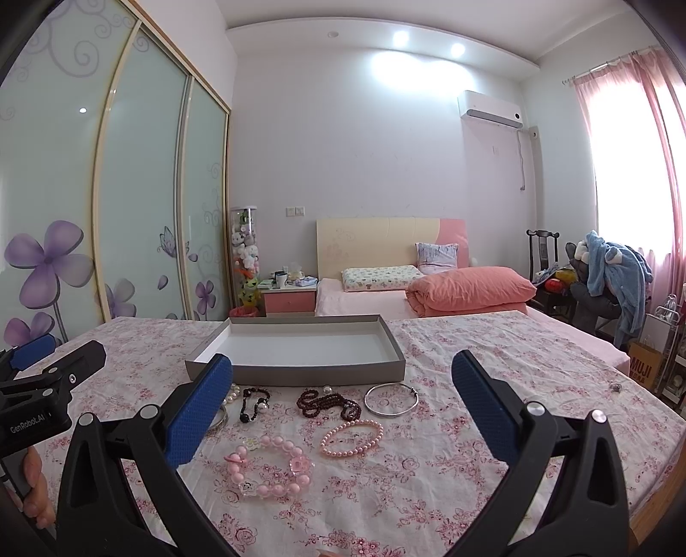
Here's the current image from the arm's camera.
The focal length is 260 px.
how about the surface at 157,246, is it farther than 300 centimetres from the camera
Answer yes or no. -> no
